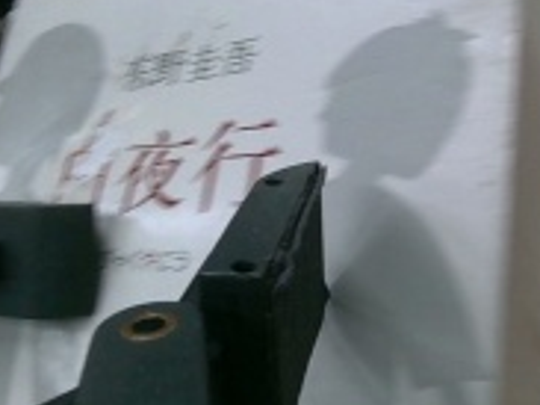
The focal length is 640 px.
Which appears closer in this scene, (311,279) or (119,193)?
(311,279)

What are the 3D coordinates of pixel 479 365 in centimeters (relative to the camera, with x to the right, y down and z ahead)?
(2.9, 2.3, 8.6)

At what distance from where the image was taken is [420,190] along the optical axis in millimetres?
110

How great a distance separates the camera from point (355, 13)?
0.134 meters

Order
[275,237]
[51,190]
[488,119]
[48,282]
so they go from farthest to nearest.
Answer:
[51,190]
[48,282]
[488,119]
[275,237]

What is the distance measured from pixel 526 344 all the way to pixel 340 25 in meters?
0.077

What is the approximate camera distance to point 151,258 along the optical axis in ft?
0.461

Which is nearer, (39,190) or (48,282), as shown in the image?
(48,282)

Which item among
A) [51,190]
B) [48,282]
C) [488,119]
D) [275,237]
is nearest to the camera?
[275,237]

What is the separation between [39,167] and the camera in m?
0.173

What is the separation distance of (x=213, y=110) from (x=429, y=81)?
50 mm

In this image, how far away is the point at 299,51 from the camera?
13.9cm

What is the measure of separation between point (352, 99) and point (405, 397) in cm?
6.1

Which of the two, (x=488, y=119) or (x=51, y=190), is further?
(x=51, y=190)

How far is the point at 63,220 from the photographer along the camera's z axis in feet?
0.467

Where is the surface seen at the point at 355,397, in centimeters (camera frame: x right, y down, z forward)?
(1.3, 2.8, 9.4)

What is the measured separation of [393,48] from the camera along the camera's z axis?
12.6 centimetres

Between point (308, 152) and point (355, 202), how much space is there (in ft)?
0.086

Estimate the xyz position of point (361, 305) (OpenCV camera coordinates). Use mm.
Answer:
(14, 16, 97)

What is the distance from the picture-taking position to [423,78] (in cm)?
12.0

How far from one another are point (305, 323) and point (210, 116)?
71 mm

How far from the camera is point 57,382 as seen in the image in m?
0.136

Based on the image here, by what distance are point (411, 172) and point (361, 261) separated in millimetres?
24
